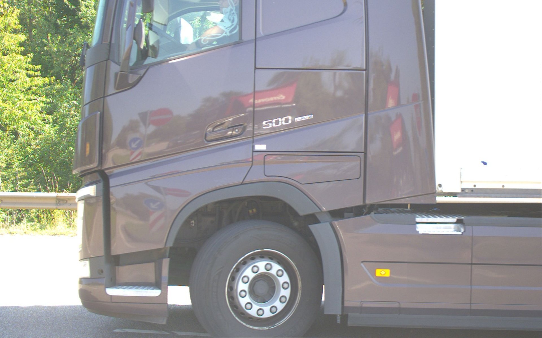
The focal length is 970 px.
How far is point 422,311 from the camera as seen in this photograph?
705cm

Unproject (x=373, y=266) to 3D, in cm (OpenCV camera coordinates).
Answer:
(76, 73, 706)

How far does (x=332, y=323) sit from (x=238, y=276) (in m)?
0.81

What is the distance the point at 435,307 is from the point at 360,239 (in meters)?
0.74

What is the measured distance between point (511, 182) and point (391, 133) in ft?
3.25

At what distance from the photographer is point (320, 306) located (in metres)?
7.14

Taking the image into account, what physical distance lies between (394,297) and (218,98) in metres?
1.94

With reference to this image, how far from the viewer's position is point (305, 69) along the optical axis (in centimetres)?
711

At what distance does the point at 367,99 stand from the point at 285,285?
4.90 feet

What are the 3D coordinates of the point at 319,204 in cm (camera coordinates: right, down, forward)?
(37, 28, 707)

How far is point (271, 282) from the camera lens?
23.3 feet

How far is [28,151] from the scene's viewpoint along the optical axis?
27274mm

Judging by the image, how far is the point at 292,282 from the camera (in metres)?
7.18

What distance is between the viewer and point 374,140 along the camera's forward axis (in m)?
7.09

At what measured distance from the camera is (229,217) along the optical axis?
25.4 feet

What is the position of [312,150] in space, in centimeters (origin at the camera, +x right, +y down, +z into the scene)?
(32, -11, 708)

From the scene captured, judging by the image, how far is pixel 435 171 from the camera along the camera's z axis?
708cm

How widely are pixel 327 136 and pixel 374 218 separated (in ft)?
2.28
